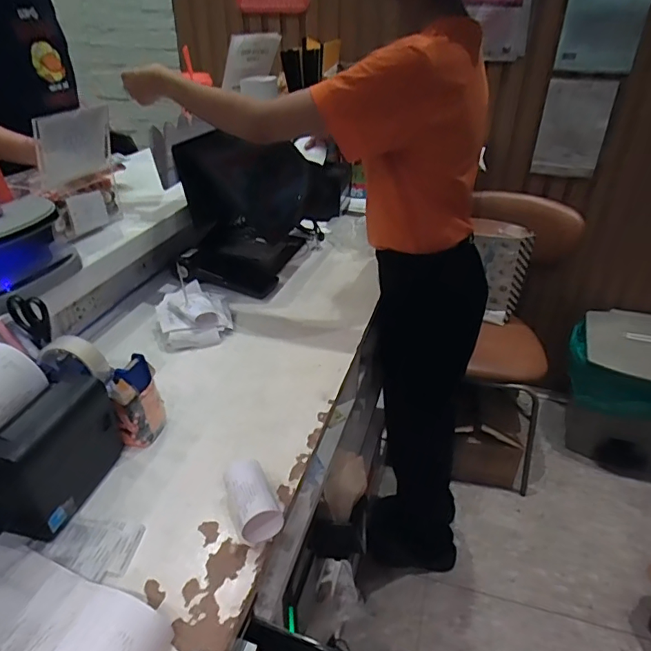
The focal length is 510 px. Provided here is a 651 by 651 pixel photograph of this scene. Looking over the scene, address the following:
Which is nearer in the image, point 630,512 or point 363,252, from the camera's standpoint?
point 363,252

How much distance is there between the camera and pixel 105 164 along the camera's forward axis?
0.891 m

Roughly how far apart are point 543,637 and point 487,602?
0.148m

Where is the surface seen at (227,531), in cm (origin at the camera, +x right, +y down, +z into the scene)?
(-10.6, 22.5, 55.3)

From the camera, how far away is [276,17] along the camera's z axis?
4.691 feet

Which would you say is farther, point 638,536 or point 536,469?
point 536,469

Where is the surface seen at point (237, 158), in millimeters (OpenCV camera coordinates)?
(-213, -405, 1227)

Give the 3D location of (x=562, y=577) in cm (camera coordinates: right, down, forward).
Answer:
(67.4, 71.7, 144.2)

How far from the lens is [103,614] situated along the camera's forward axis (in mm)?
424

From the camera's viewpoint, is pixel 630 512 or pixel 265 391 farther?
pixel 630 512

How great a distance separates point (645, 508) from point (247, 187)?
162.5 centimetres

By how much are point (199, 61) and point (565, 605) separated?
1997mm

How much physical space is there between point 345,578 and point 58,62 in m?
1.303

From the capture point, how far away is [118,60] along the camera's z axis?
175.1 centimetres

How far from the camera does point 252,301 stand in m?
0.966

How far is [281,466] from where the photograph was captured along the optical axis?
25.35 inches

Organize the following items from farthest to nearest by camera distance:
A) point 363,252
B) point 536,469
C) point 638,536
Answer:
1. point 536,469
2. point 638,536
3. point 363,252

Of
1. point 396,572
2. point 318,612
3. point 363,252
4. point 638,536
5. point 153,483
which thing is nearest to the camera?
point 153,483

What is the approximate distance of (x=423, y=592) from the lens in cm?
135.5

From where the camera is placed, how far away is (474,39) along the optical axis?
2.985 ft

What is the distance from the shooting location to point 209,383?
0.733m

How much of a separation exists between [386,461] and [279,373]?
954 mm

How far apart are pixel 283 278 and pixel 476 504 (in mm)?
1054
